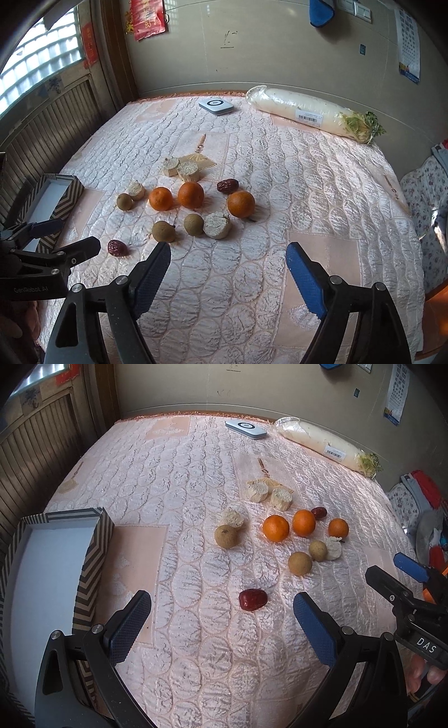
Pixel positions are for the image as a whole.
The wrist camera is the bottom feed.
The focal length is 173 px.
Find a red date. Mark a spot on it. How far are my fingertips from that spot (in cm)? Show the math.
Where the fingertips would meet: pixel (221, 592), depth ≈ 13.1 cm
Red date: pixel (252, 599), depth ≈ 15.1 cm
Forward = object depth - fingertip depth = 15.1 - 13.1 = 2.0 cm
Right of the fingertips ≈ 2.9 cm
Down from the fingertips ≈ 1.3 cm
Distance = √(forward² + right² + down²) = √(2.0² + 2.9² + 1.3²) = 3.8 cm
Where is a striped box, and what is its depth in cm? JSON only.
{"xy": [95, 543], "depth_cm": 14.6}
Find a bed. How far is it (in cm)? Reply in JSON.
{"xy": [196, 482], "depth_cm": 24.2}
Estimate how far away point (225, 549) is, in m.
0.193
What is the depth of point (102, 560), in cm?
16.0
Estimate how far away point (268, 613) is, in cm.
16.0
